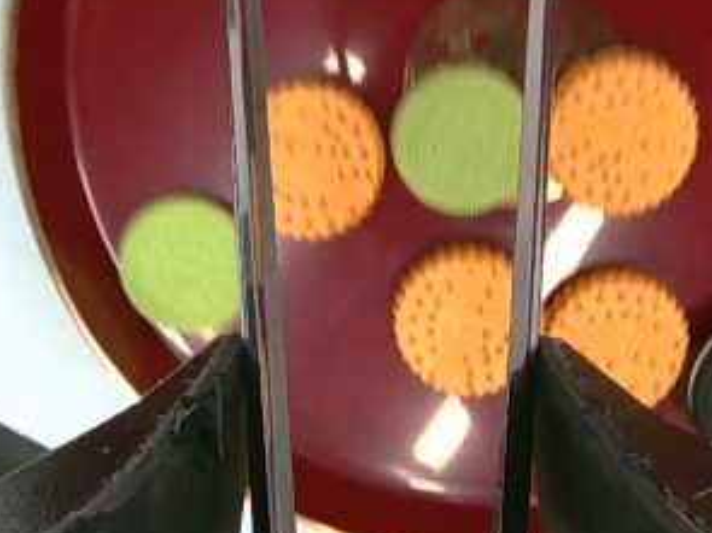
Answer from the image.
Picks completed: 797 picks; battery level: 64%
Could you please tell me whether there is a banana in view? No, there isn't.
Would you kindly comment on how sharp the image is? The image is rather soft and blurry.
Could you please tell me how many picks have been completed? 797 picks have been completed.
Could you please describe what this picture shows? Two gripper fingers reach over a dark red, round-edged surface holding several orange, dotted discs and plain green discs that look like cookies.
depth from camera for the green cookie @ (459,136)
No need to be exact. 288 mm.
